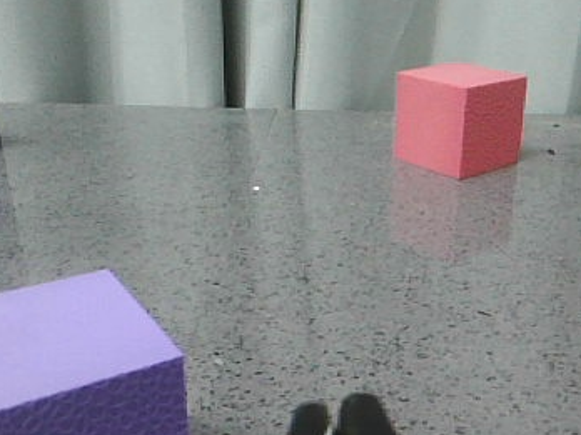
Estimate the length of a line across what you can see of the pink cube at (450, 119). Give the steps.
Actual span ≈ 8.2 cm
Endpoints: (397, 116), (521, 124)
Span in pixels = √((521 - 397)² + (124 - 116)²) = 124 px
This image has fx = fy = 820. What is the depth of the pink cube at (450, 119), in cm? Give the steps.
Depth = focal length × actual span / span in pixels = 820 × 8.2 / 124 = 54.2 cm
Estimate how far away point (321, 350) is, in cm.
32.7
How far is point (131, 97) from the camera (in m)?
0.709
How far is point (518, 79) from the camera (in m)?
0.531
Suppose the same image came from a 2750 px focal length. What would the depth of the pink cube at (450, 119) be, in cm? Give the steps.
Depth = focal length × actual span / span in pixels = 2750 × 8.2 / 124 = 181.9 cm
